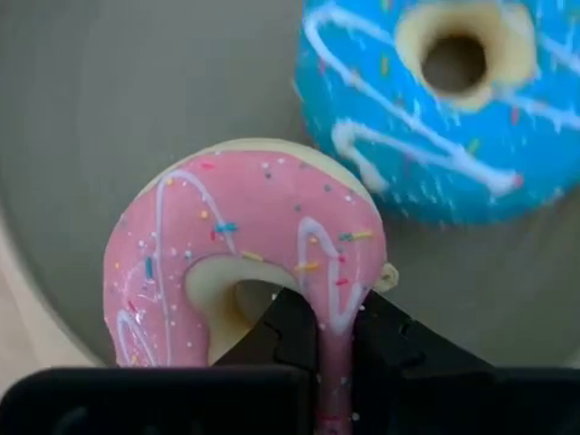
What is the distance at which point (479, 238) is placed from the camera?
0.403 ft

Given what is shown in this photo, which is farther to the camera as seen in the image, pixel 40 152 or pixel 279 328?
pixel 40 152

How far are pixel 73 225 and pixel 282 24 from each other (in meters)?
0.104

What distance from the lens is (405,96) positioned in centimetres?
9.6

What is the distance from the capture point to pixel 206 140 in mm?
133

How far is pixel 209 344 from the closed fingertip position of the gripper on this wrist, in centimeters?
3.4

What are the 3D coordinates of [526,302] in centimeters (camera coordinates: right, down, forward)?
(7.4, 2.7, 12.3)

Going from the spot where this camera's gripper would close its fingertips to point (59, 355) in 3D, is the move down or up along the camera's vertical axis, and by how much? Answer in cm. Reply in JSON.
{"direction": "down", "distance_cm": 3.7}

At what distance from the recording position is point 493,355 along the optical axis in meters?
0.126

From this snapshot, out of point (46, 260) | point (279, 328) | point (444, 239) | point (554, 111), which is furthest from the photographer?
point (46, 260)

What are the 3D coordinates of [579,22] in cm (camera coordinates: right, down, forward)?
(6.6, -4.4, 8.9)

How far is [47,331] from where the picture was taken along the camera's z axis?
155mm

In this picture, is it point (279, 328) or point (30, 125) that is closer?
point (279, 328)

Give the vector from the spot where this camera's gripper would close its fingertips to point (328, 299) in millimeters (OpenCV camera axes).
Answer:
(-1, -2, -26)

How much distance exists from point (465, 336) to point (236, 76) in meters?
0.113

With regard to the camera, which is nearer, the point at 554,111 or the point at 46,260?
the point at 554,111

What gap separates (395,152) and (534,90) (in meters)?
0.035

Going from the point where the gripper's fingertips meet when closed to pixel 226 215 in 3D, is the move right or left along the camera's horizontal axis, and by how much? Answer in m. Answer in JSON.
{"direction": "left", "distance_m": 0.023}

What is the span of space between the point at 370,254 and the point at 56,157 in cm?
12.3

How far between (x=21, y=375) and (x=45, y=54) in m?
0.129

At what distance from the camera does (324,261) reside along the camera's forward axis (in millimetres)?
84

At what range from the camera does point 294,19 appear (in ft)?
0.408

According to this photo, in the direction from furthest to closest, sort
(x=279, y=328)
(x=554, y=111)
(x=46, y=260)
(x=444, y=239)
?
1. (x=46, y=260)
2. (x=444, y=239)
3. (x=554, y=111)
4. (x=279, y=328)

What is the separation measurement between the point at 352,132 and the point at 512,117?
0.038m

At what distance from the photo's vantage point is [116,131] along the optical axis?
5.35 inches

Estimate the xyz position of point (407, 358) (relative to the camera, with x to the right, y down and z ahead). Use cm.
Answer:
(1.8, 2.2, 6.1)

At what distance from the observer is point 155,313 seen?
94 mm
